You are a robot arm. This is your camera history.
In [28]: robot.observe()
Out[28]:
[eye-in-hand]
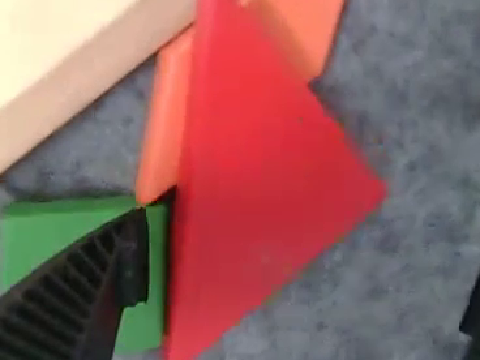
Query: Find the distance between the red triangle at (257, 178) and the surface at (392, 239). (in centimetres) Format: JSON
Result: {"answer_cm": 4.8}
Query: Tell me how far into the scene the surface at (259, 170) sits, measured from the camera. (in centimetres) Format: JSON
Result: {"answer_cm": 12.3}
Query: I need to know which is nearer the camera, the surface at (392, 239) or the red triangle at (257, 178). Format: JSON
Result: {"answer": "red triangle at (257, 178)"}
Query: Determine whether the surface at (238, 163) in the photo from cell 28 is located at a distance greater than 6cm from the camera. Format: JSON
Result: {"answer": true}
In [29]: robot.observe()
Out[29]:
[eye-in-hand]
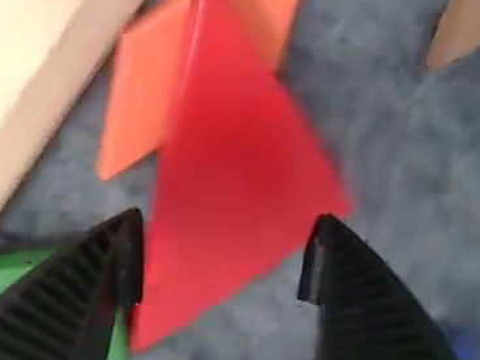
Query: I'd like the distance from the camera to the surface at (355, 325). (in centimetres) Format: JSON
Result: {"answer_cm": 9.9}
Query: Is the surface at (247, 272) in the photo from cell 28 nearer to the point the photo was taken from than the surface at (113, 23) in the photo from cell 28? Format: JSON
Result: {"answer": false}
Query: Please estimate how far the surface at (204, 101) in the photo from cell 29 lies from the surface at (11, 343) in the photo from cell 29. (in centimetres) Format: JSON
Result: {"answer_cm": 5.9}
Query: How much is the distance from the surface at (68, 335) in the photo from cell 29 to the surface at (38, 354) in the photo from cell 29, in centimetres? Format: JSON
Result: {"answer_cm": 0.5}
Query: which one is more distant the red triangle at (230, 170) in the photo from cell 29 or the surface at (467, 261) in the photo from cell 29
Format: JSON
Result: {"answer": "surface at (467, 261) in the photo from cell 29"}
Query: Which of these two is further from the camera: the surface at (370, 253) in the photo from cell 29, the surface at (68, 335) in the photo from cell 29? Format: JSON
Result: {"answer": "surface at (370, 253) in the photo from cell 29"}
